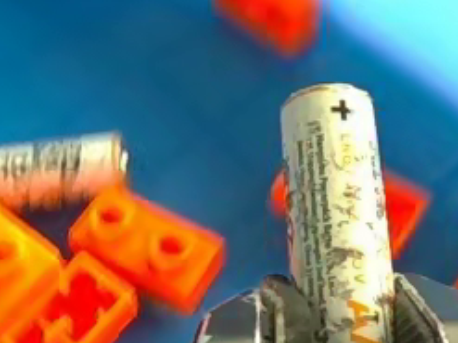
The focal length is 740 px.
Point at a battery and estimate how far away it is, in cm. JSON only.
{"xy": [338, 240], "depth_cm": 9.8}
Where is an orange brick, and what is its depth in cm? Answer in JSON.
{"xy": [158, 249], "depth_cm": 15.6}
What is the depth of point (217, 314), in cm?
8.3
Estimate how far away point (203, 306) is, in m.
0.161
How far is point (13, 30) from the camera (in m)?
0.204
